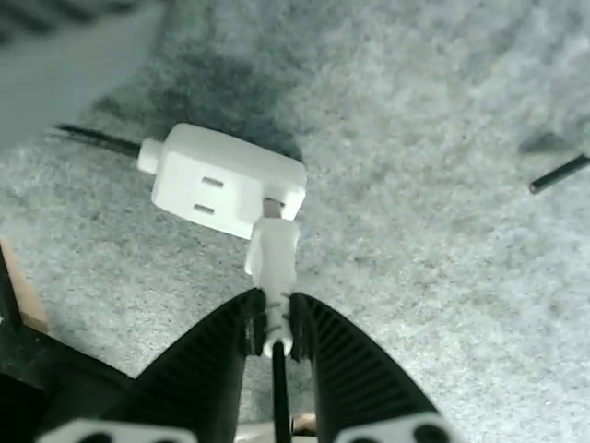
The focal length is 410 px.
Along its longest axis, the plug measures 5.6 cm.
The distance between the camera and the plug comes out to 13.7 cm.
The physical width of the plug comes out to 3.3 cm.
